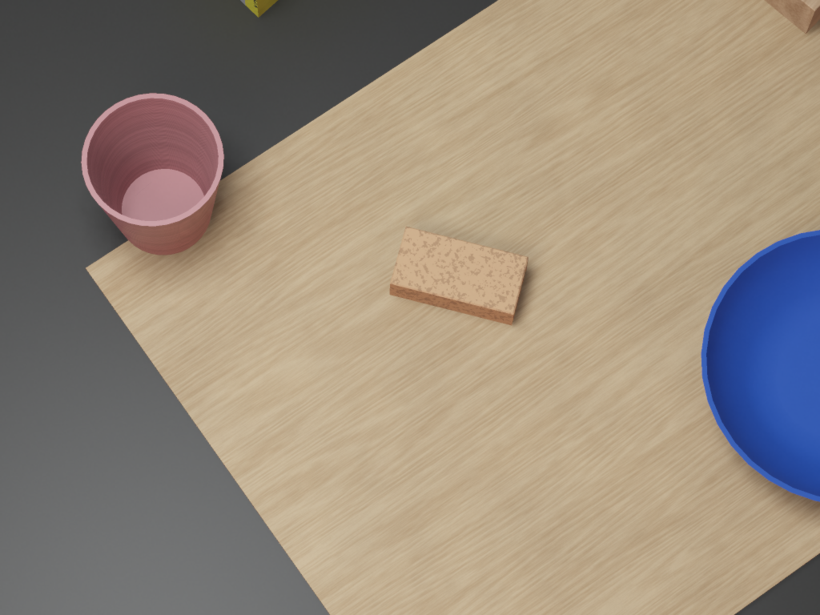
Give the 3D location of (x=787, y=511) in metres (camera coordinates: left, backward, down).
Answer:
(-0.217, -1.475, 0.117)

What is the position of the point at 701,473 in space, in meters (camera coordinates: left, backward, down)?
(-0.168, -1.481, 0.096)

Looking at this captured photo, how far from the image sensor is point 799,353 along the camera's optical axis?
1499mm

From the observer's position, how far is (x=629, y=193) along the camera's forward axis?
1.532 metres

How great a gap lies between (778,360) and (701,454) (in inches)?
2.86

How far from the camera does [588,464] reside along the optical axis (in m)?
1.482

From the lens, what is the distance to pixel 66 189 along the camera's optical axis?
1530 millimetres

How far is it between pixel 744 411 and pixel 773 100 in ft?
0.659

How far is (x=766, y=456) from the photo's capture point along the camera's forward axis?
1464 millimetres

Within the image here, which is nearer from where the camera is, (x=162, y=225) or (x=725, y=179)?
(x=162, y=225)

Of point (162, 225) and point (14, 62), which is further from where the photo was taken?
point (14, 62)

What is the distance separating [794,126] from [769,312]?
0.405 ft

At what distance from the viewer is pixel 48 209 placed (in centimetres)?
152.6

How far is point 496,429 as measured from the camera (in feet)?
4.879

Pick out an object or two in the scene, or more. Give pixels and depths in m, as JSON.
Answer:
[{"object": "box", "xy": [458, 275], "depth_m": 1.491}]

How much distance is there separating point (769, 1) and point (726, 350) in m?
0.231

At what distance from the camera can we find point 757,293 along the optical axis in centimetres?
149.3
